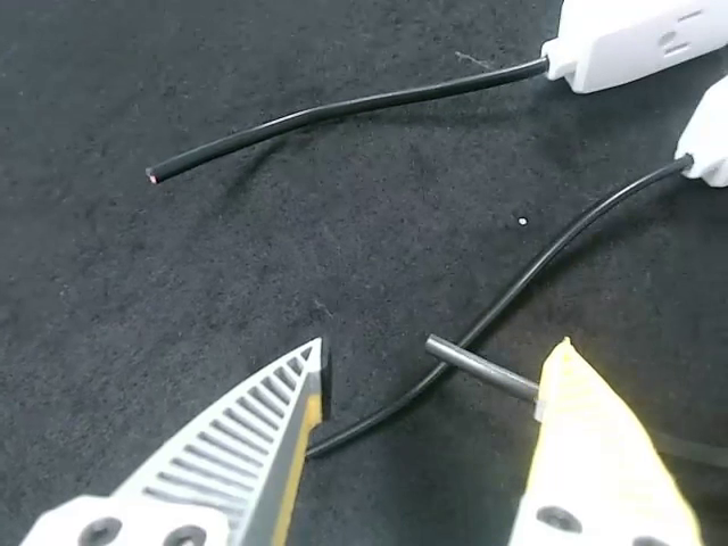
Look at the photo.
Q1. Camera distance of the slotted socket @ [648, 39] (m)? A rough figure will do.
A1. About 0.15 m

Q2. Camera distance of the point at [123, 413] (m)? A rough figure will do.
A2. About 0.16 m

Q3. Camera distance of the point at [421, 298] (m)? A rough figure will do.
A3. About 0.16 m

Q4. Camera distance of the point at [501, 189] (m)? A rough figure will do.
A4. About 0.16 m

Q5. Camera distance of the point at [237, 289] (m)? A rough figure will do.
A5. About 0.17 m

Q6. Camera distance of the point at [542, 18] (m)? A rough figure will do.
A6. About 0.18 m

